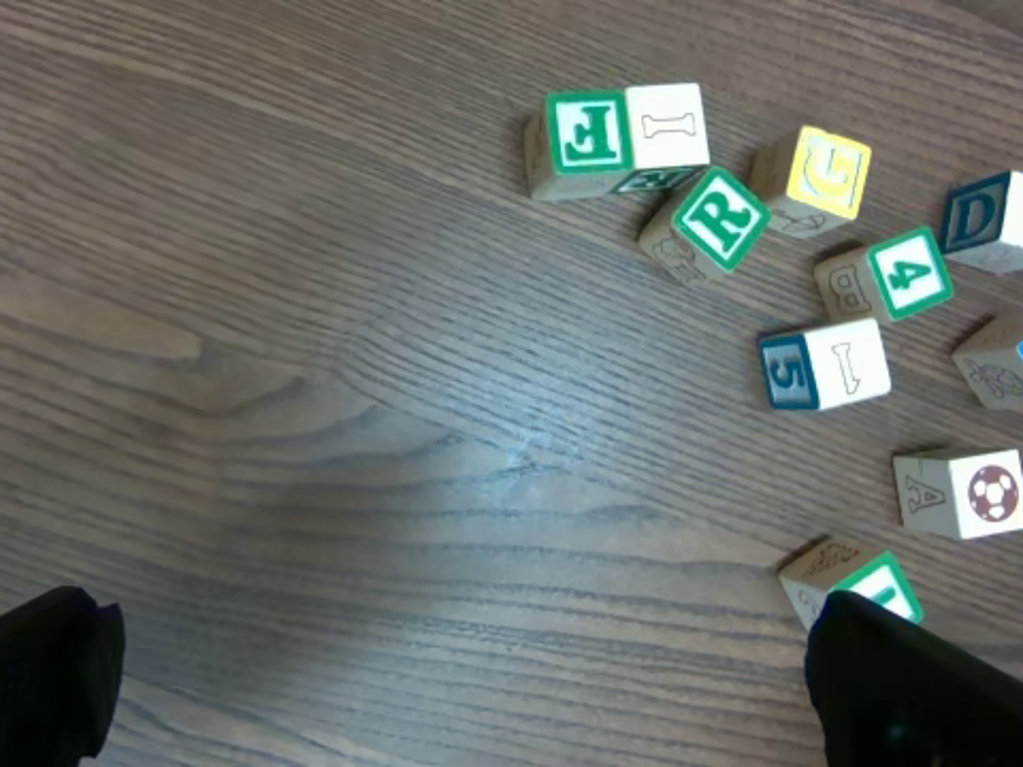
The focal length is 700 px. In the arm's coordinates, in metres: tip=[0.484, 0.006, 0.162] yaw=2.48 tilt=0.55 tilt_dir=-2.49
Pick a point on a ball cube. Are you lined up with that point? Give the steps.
Ball cube: pixel (960, 486)
Going straight down, the gripper lands at: (370, 506)
Gap right in the image ≈ 0.220 m
Gap up in the image ≈ 0.009 m
Image right, in the arm's axes = (cos(yaw), sin(yaw)) = (cos(2.48), sin(2.48)) = (-0.789, 0.614)
Image up, in the arm's axes = (-sin(yaw), cos(yaw)) = (-0.614, -0.789)
Move = gap right × image right + gap up × image up = 0.220 × (-0.789, 0.614) + 0.009 × (-0.614, -0.789) = (-0.179, 0.128) m
Target = tip + move = (0.484, 0.006) + (-0.179, 0.128) = (0.305, 0.134) m
Distance to move = √((-0.179)² + 0.128²) = 0.220 m
Lined up (within 0.02 m)? 0.220 ≥ 0.02, so no
